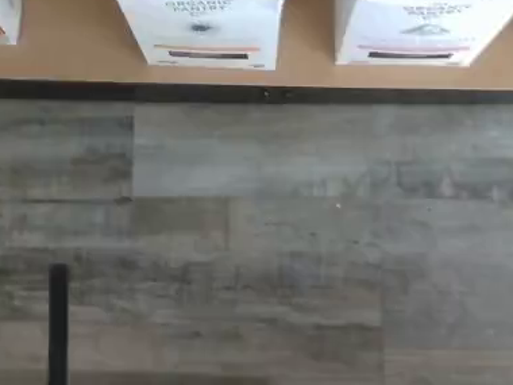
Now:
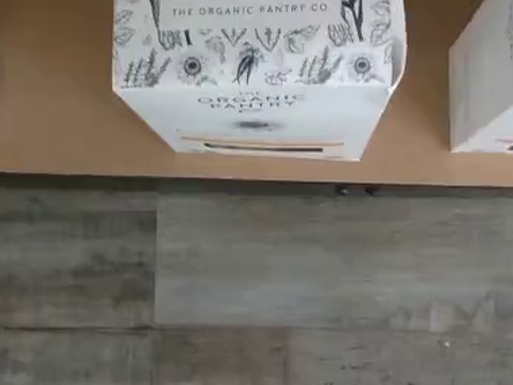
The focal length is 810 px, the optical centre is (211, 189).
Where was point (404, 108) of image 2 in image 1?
[304, 31]
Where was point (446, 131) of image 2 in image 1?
[332, 50]
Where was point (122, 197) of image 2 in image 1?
[108, 107]
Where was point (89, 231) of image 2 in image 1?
[84, 131]
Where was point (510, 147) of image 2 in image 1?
[369, 55]
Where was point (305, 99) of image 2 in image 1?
[231, 3]
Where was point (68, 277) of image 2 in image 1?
[69, 164]
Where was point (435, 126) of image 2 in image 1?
[325, 46]
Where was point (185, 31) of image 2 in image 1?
out of view
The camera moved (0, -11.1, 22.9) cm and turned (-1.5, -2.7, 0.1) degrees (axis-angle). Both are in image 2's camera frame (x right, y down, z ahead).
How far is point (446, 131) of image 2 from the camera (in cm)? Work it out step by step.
Same point in image 1: (332, 50)
Lens distortion: small
Corrected for the turn = (332, 50) rotated by (1.5, 2.7, -0.1) degrees = (372, 27)
Disparity in y = 27 - 131 = -104 px
Pixels from centre = 27 - 189 = -162 px
Depth = (focal length * move down - pixels from centre * move ahead) / disparity = (810 * (-11.1) - (-162) * 22.9) / (-104) = (-8991 - (-3709.8)) / (-104) = -5281.2 / (-104) = 50.8 cm
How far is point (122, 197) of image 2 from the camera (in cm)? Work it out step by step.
Same point in image 1: (108, 107)
Lens distortion: small
Corrected for the turn = (108, 107) rotated by (1.5, 2.7, -0.1) degrees = (146, 86)
Disparity in y = 86 - 197 = -111 px
Pixels from centre = 86 - 189 = -103 px
Depth = (focal length * move down - pixels from centre * move ahead) / disparity = (810 * (-11.1) - (-103) * 22.9) / (-111) = (-8991 - (-2358.7)) / (-111) = -6632.3 / (-111) = 59.8 cm
